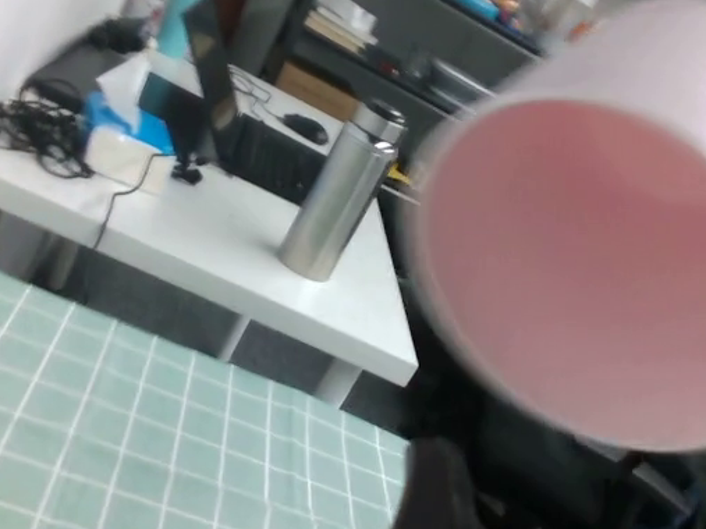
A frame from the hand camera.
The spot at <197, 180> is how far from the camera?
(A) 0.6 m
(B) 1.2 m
B
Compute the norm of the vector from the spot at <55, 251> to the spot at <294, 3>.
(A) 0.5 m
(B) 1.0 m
B
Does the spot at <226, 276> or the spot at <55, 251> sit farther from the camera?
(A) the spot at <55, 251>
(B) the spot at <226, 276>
A
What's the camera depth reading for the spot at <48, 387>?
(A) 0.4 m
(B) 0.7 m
B
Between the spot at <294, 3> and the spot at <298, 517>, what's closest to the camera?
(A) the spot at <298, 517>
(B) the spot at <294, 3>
A
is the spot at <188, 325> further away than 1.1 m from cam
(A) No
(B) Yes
B
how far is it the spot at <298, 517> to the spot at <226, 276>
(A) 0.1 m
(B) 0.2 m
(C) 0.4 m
C
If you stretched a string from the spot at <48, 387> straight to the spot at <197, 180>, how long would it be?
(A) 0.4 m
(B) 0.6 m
B
